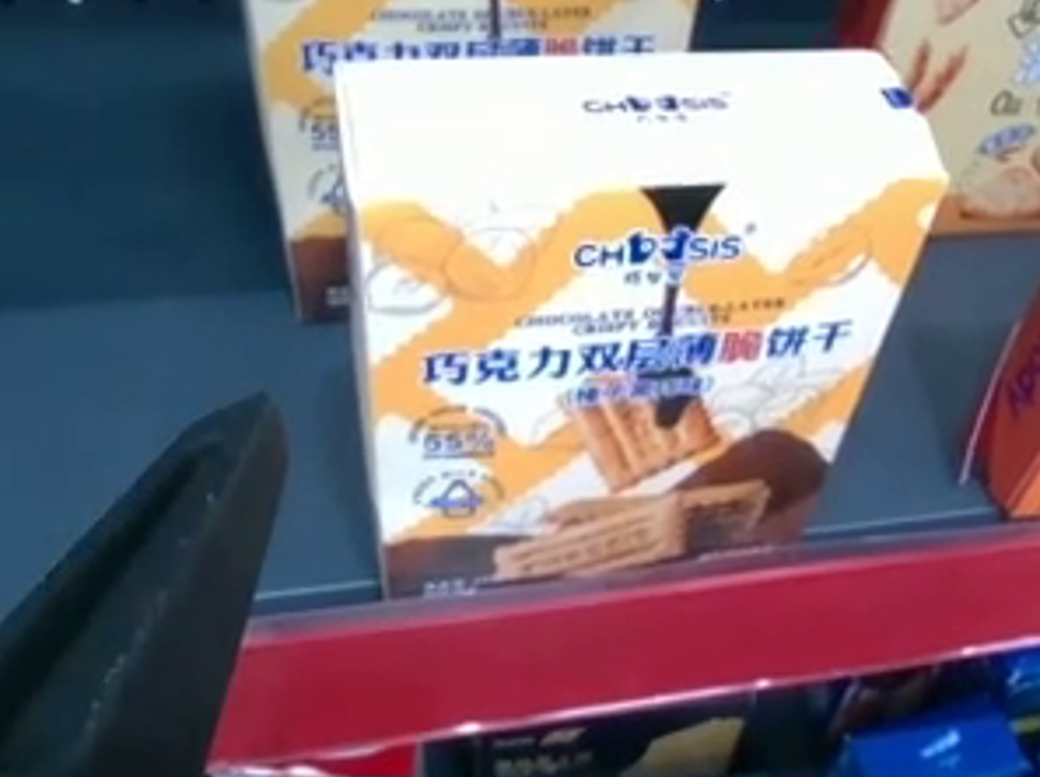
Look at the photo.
Prompt: What width must the gripper clear to close on the cream biscuit box? No need to be exact.
Response: about 12 cm

Prompt: How far back from the lens is the cream biscuit box? No need to be exact.
Response: about 23 cm

